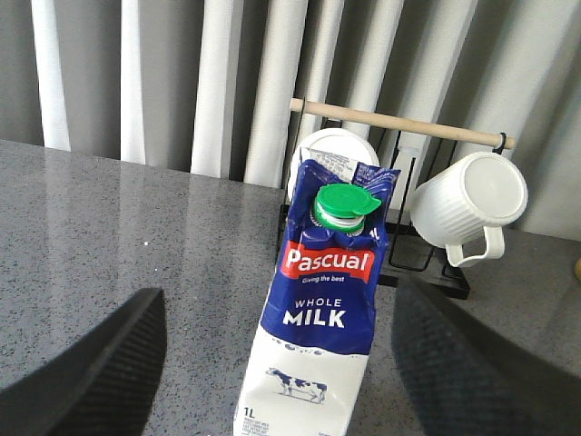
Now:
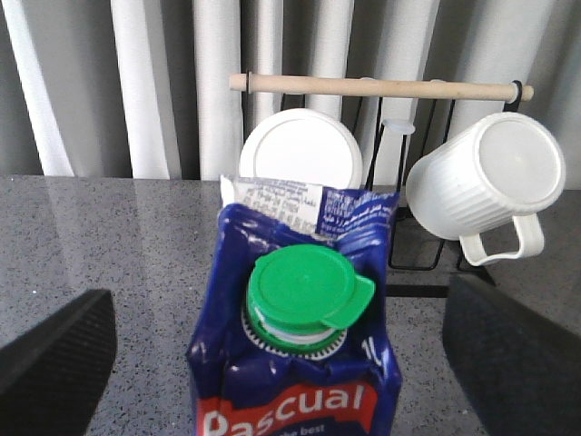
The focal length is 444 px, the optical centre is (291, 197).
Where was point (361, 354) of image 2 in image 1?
[369, 236]
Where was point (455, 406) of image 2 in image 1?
hidden
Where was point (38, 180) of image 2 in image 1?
[117, 163]
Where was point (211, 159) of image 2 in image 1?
[256, 166]
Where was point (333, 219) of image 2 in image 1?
[361, 179]
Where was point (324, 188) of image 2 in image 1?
[358, 162]
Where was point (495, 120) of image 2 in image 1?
[479, 156]
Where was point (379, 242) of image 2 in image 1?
[386, 189]
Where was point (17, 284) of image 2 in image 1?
[107, 232]
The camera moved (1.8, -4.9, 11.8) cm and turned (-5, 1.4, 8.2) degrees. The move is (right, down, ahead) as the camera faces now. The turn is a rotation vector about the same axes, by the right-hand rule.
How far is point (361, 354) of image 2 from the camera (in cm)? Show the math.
Same point in image 1: (369, 236)
Lens distortion: small
Corrected for the turn = (369, 236) rotated by (5, -1.4, -8.2) degrees = (360, 187)
Shift in y = 187 − 354 = -167 px
Pixels from centre = 187 − 197 = -10 px
Depth = (focal length × move down − pixels from centre × move ahead) / shift = (444 × (-4.9) − (-10) × 11.8) / (-167) = (-2175.6 − (-118)) / (-167) = -2057.6 / (-167) = 12.3 cm
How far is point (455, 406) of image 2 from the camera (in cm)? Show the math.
Same point in image 1: hidden, so can't triangulate
Depth ≈ 30.7 cm
